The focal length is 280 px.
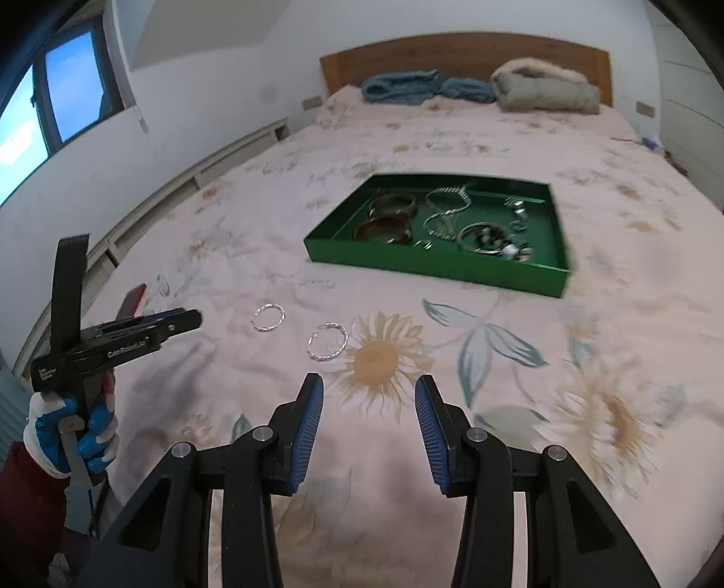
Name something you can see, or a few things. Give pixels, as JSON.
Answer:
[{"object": "bed", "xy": [610, 289]}]

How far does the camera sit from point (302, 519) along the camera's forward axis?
14.7cm

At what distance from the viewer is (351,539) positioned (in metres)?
0.13

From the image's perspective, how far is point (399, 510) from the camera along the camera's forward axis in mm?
144

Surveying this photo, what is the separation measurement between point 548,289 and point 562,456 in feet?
0.68

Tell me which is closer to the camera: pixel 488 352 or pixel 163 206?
pixel 488 352

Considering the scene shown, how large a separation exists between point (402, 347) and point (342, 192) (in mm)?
384

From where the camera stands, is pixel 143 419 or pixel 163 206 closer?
pixel 143 419

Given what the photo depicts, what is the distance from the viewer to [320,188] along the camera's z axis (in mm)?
549

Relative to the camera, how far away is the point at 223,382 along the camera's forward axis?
250 millimetres

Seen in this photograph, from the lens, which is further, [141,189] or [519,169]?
[141,189]

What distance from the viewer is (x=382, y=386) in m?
0.21

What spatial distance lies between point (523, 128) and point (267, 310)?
3.192 ft

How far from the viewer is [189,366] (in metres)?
0.28

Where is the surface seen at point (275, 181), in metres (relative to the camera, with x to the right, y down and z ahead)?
(-0.258, -0.356, 0.694)

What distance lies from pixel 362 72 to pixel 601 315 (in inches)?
74.73

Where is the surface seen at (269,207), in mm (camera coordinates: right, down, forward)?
(-212, -215, 544)

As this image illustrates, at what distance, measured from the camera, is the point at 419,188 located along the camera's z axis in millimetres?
436
